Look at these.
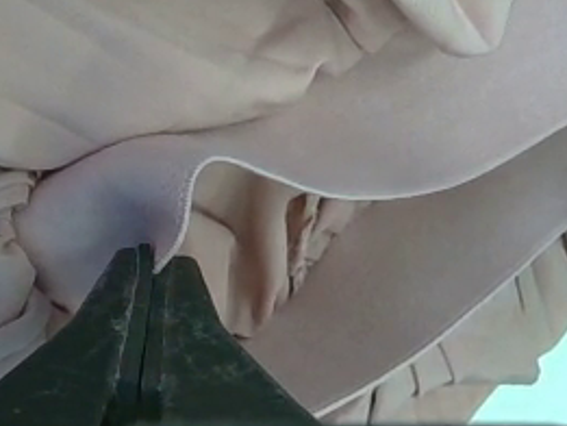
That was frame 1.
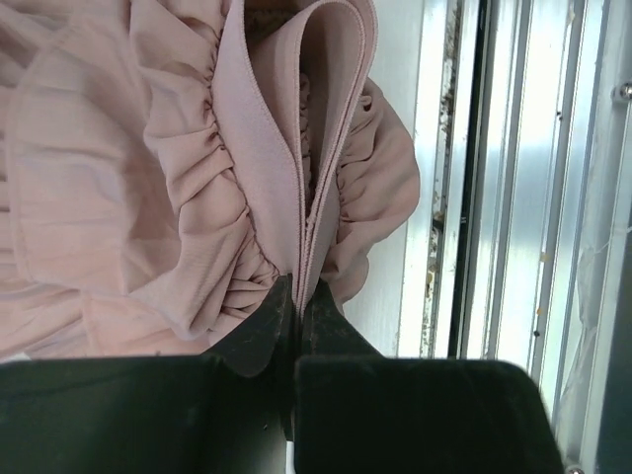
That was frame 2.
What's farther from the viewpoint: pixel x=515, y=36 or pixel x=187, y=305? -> Pixel x=515, y=36
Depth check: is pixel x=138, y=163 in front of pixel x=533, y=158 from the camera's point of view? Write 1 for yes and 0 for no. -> 1
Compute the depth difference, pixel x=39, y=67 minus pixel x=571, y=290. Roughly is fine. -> Roughly -41 mm
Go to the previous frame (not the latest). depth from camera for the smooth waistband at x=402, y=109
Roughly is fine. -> Roughly 192 mm
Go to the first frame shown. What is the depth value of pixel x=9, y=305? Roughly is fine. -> Roughly 165 mm
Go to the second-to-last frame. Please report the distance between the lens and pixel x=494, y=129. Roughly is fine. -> Roughly 200 mm
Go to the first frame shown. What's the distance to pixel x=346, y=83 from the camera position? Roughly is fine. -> Roughly 189 mm
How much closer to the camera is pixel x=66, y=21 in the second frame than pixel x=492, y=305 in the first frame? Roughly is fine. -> 94 mm
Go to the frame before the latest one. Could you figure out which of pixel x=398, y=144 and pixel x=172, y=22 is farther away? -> Pixel x=398, y=144
